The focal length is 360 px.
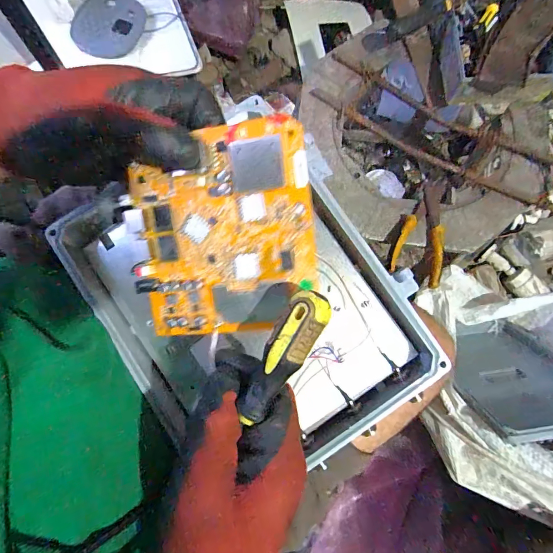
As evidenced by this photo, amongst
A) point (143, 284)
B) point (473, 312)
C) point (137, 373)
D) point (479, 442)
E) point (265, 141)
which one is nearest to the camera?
point (265, 141)

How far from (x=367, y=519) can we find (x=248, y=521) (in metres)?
0.614

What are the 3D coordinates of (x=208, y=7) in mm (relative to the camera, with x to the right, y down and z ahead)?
(-185, -729, 965)

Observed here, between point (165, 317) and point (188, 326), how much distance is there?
18 mm

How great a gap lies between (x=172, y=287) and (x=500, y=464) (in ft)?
1.807

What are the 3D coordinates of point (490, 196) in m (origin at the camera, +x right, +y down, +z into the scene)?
(0.325, -0.122, 0.542)

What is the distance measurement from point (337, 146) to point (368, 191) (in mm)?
94

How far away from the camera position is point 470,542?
577 mm

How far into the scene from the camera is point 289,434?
20.5cm

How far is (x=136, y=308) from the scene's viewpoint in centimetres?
31.8

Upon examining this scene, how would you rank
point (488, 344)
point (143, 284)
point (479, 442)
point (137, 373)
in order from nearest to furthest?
point (143, 284), point (137, 373), point (479, 442), point (488, 344)

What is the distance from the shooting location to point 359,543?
0.657 metres

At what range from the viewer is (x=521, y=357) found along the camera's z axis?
2.091ft

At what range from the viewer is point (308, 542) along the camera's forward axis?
2.317 feet

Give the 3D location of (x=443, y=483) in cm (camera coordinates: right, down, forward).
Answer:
(31.6, 39.1, 67.4)

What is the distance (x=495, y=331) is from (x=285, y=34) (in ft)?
2.981

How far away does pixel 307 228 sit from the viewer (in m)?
0.223

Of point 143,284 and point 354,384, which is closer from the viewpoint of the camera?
point 143,284

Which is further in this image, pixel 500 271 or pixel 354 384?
pixel 500 271

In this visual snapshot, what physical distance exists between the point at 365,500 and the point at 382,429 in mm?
464

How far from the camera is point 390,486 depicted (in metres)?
0.705

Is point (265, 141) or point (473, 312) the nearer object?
point (265, 141)

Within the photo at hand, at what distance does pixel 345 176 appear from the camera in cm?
54.3
